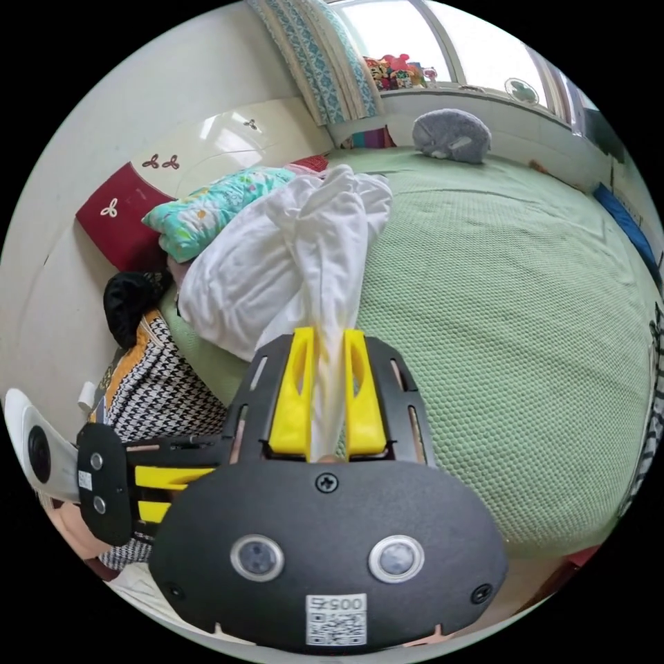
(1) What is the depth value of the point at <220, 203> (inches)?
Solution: 16.9 inches, roughly.
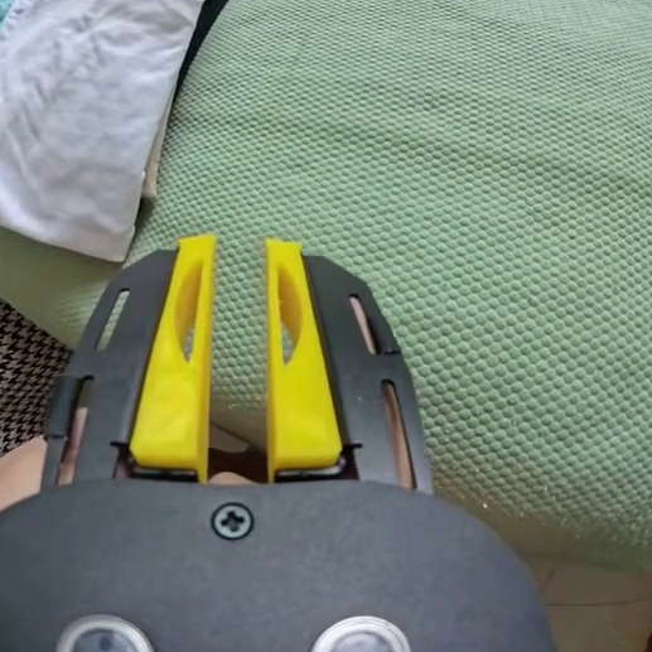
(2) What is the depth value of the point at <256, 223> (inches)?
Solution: 9.4 inches, roughly.
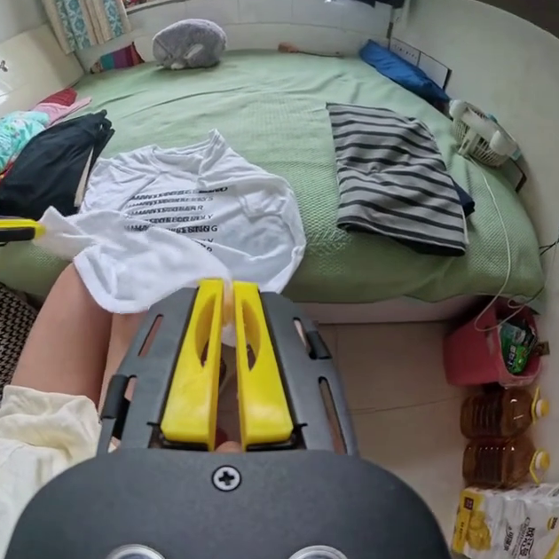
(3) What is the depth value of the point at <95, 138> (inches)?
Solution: 20.3 inches, roughly.
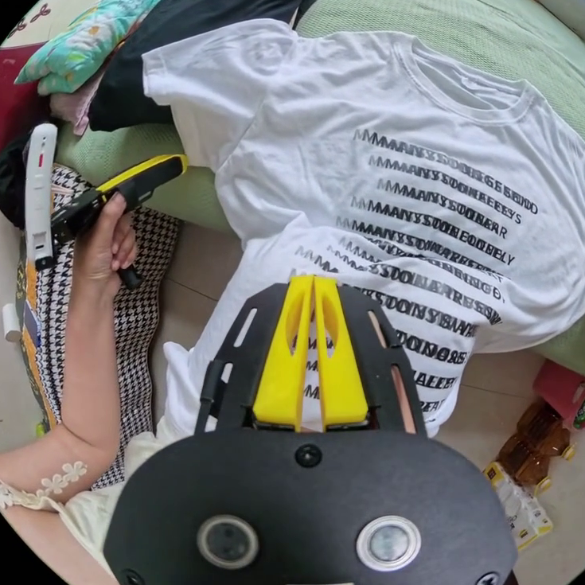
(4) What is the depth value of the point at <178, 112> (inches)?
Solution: 8.2 inches, roughly.
